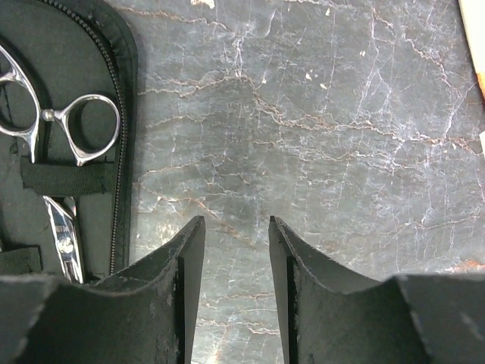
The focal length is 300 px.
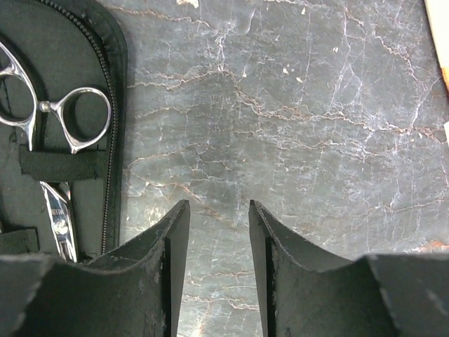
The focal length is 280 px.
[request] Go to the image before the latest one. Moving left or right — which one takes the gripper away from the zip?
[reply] right
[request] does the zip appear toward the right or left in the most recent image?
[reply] left
